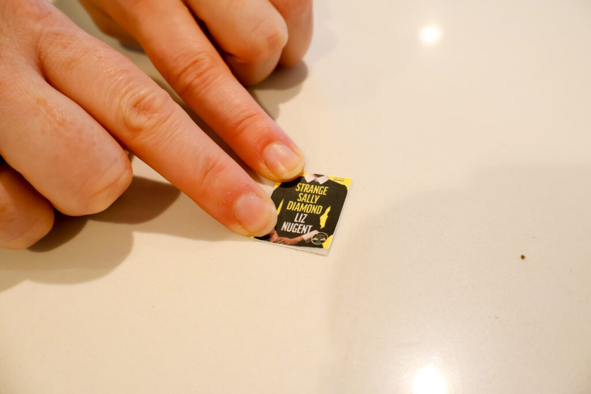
1. How much is the width of the miniature paper book cover @ 308,211, in inches?
0.8 in
